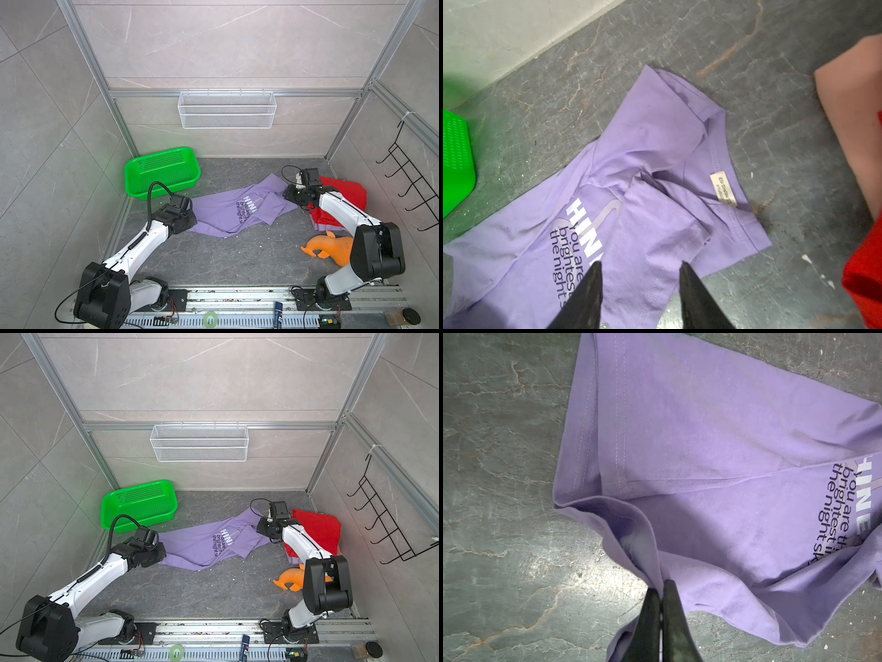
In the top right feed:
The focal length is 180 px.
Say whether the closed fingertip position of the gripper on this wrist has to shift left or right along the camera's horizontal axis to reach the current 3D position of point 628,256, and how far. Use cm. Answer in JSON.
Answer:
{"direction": "left", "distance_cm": 3.5}

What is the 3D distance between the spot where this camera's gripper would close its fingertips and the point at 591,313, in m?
0.03

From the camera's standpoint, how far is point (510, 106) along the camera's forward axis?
1.172ft

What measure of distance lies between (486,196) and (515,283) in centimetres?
18.4

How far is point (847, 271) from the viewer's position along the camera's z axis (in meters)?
0.15

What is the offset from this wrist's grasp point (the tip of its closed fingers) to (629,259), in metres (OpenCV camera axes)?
(-0.032, 0.067, 0.148)

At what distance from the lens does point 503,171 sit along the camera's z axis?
13.49 inches

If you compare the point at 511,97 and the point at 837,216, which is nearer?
the point at 837,216

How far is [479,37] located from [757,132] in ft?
1.67

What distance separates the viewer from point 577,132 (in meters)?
0.30

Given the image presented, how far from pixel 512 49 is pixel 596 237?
0.41m

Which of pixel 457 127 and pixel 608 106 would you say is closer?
pixel 608 106

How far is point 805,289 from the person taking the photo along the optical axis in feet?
0.63

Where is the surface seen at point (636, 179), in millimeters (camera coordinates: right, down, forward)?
(-34, 19, 234)

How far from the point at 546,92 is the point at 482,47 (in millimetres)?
173

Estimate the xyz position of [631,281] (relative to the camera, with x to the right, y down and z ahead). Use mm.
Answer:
(-41, 143, 238)

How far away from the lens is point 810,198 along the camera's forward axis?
198 mm

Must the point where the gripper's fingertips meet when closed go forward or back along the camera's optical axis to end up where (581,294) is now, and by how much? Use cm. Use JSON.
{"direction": "back", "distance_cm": 2.6}

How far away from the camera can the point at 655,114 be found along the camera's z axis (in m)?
0.24

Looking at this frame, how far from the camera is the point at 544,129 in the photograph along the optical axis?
320 mm

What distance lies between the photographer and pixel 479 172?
1.201 feet

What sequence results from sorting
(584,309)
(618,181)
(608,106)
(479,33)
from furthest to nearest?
(479,33) > (608,106) > (618,181) > (584,309)

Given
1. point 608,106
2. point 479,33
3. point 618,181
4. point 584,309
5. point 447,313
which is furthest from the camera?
point 447,313

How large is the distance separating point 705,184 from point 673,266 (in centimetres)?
10.0

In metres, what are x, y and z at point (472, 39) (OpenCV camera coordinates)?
(-0.369, -0.229, 0.318)

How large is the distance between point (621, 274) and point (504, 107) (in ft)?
1.33

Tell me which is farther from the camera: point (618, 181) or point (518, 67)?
point (518, 67)
